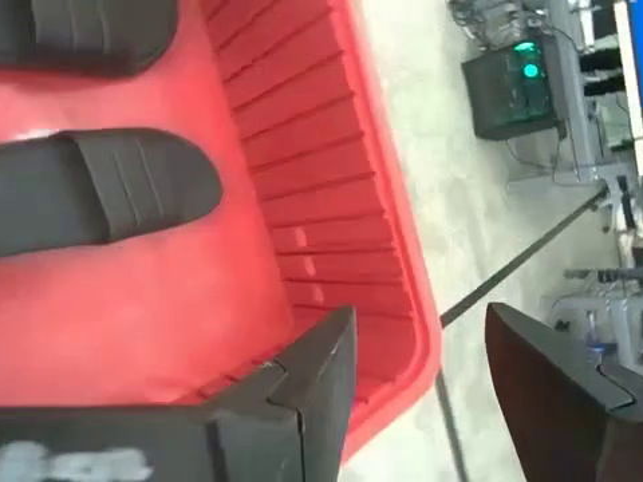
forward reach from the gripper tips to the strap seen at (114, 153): 255 millimeters
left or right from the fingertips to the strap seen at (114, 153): Left
